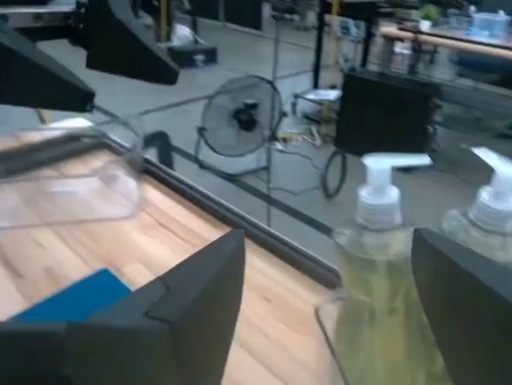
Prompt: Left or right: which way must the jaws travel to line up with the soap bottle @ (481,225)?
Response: Looks like right.

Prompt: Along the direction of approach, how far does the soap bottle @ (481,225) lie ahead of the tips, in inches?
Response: Still 5 in.

